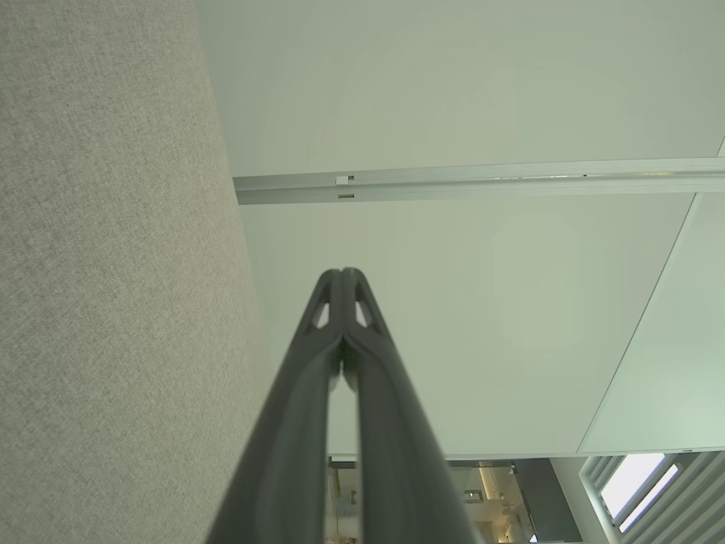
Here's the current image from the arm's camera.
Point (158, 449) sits 24.7 centimetres from the camera.
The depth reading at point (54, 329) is 16.2 centimetres.
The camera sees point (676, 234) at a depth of 80.7 centimetres.
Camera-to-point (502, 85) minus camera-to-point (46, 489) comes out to 49.8 centimetres.
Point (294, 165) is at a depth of 73.9 centimetres.
